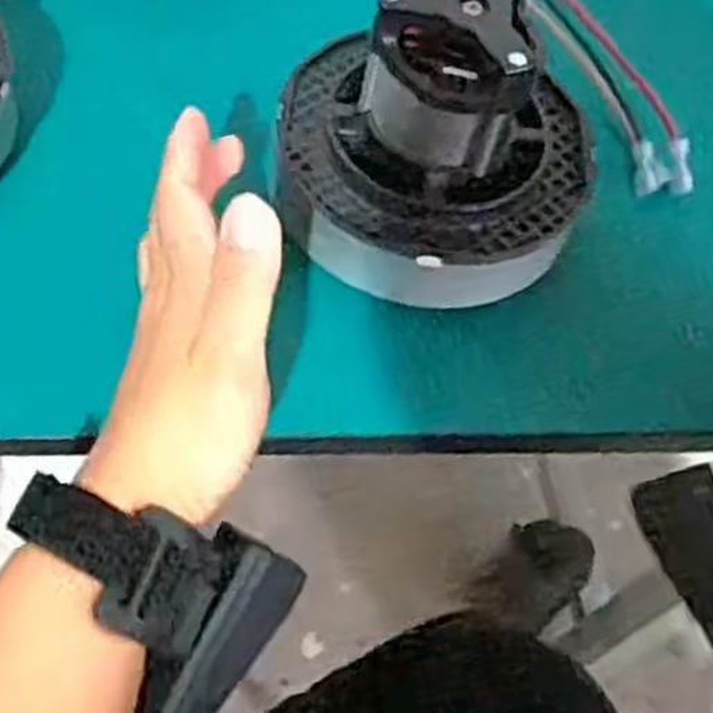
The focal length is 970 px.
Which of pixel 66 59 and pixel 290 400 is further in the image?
pixel 66 59

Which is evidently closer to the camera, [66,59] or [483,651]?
[66,59]

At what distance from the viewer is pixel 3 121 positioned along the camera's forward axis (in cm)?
40.5

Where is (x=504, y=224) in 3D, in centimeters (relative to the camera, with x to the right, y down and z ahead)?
(5.6, -5.1, 38.1)

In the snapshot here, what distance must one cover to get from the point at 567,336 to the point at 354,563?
2.731 feet

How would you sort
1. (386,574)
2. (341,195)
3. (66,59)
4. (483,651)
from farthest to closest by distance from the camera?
(386,574) > (483,651) > (66,59) > (341,195)

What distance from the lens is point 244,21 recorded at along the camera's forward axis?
0.500 meters

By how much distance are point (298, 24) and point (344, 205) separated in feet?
0.574

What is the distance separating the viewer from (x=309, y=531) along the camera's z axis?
48.51 inches

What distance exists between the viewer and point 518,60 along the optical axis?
1.082 feet

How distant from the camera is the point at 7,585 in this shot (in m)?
0.280

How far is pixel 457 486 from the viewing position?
3.739 ft

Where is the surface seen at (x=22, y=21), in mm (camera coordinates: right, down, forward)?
(-169, -170, 460)

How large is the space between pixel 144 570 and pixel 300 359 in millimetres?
129

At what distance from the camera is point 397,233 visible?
37.5 centimetres

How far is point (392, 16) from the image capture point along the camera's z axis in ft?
1.120

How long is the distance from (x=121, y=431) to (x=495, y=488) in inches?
34.24

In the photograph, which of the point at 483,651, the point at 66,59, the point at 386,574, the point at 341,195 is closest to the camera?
the point at 341,195

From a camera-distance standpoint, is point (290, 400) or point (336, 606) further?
point (336, 606)

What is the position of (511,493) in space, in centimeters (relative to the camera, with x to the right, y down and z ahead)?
(16.4, 14.3, 113.9)

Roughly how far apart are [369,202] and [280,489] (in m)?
0.877

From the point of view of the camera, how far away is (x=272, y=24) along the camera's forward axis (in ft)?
1.648

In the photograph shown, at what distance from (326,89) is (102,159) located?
15.2 cm
